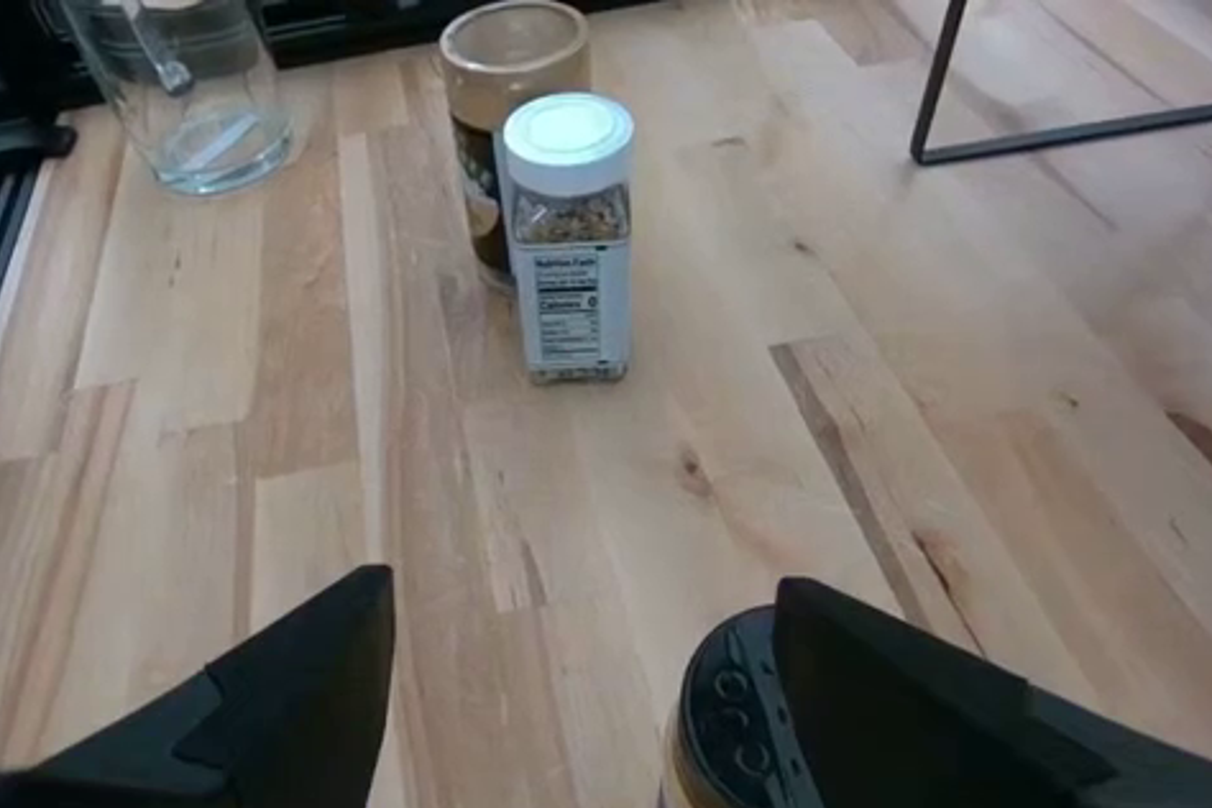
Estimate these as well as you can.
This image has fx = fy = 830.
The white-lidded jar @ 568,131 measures 4.2cm across.
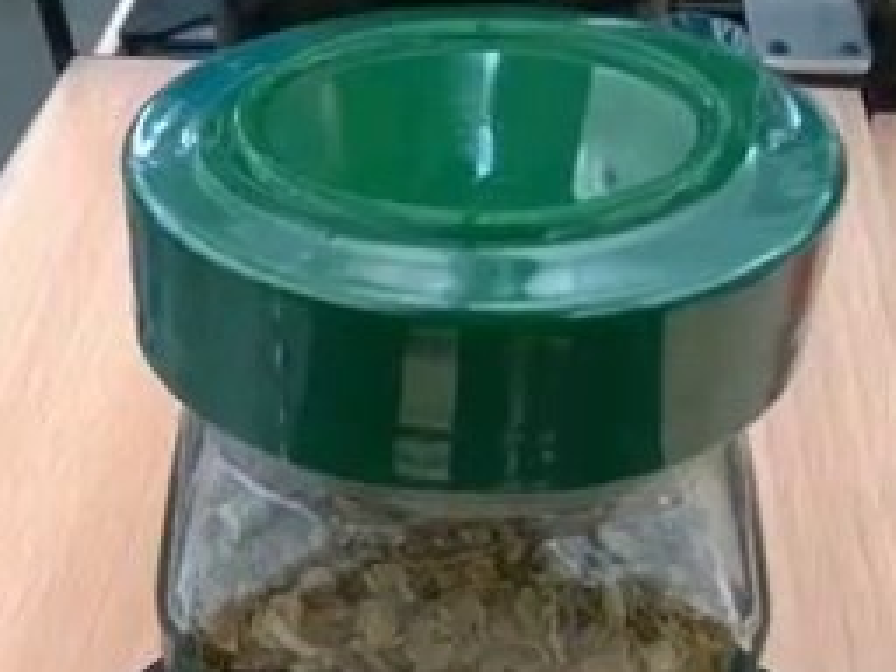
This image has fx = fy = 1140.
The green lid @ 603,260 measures 3.8cm across.
